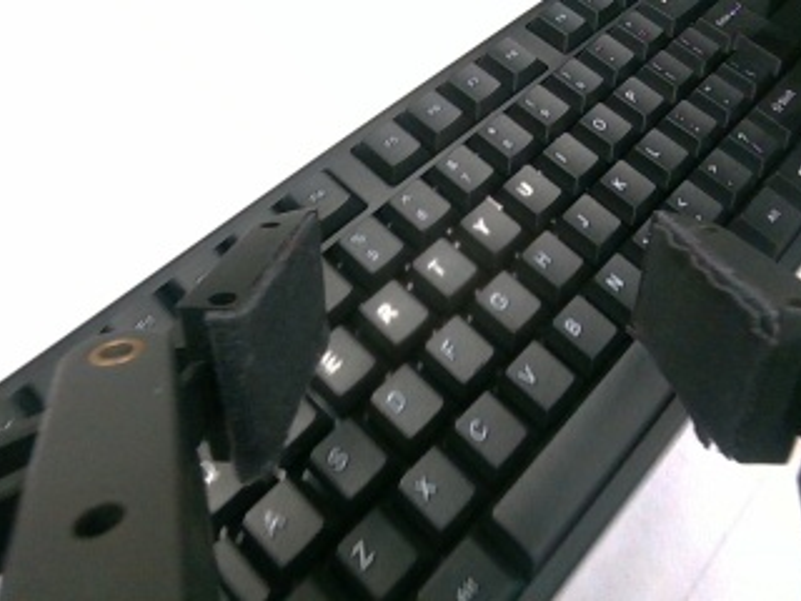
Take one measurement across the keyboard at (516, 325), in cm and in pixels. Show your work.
True size ≈ 13.0 cm
Edge pixels: (371, 120), (632, 488)
Size in the image = √((632 − 371)² + (488 − 120)²) = 451 px
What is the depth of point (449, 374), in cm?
13.5
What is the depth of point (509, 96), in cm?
18.1
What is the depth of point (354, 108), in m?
0.20
